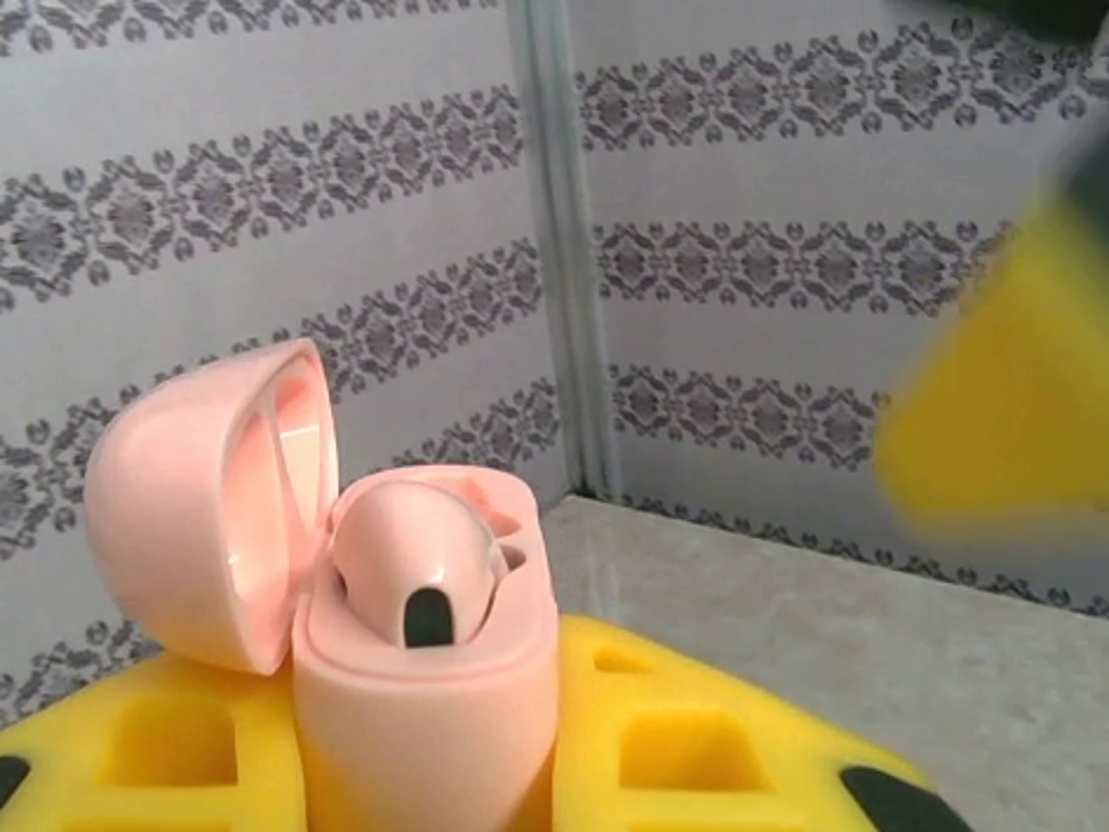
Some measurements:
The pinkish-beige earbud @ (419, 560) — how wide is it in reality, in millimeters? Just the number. 13
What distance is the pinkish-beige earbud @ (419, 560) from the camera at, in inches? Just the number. 3
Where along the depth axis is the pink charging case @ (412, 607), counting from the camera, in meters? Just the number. 0.07
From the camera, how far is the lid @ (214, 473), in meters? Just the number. 0.06
